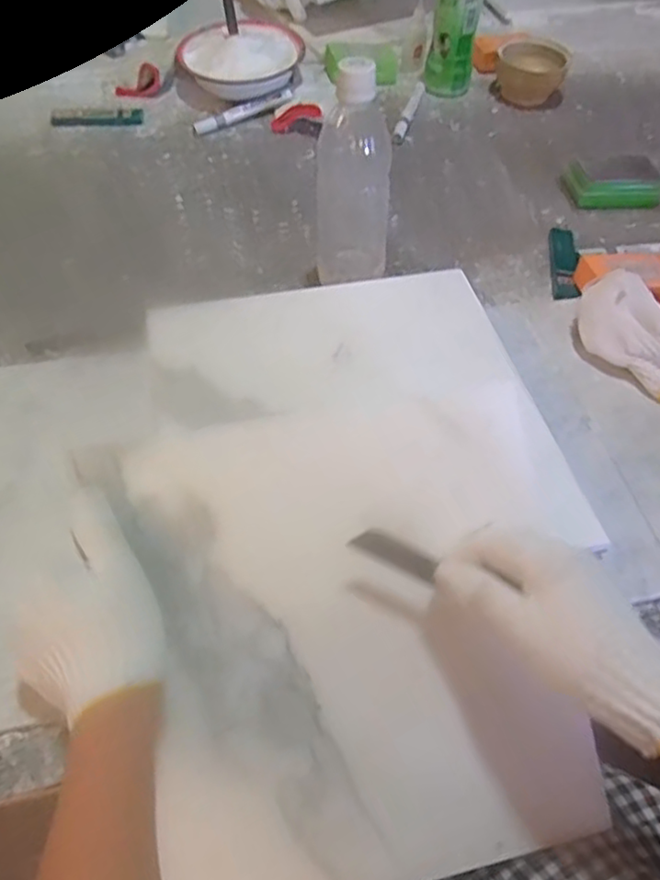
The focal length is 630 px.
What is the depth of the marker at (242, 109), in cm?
81.9
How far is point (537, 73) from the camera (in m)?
0.84
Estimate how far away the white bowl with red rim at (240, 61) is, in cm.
85.7
